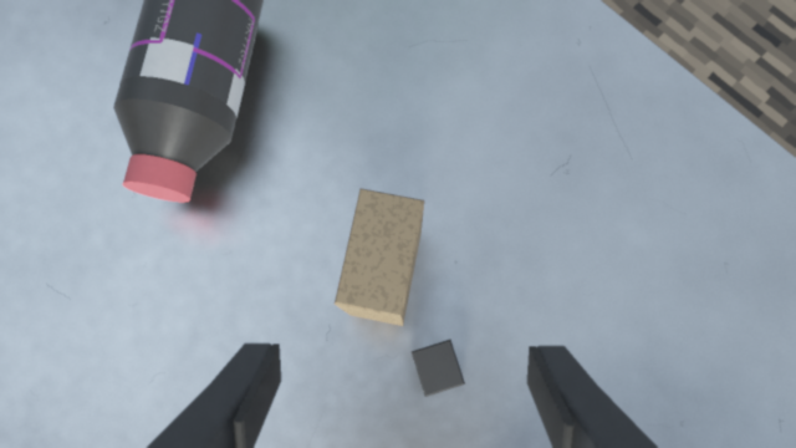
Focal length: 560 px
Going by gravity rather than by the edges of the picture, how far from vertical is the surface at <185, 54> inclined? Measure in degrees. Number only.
69
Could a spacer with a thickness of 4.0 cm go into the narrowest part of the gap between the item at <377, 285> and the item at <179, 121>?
Yep.
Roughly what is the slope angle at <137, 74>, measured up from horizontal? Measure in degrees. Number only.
21
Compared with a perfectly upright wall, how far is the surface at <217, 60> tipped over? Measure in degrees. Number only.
40
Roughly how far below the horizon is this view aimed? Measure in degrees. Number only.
77
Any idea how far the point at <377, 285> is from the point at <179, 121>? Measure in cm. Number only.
11.9
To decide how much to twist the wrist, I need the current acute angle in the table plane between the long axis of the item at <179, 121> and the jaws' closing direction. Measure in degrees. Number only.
82
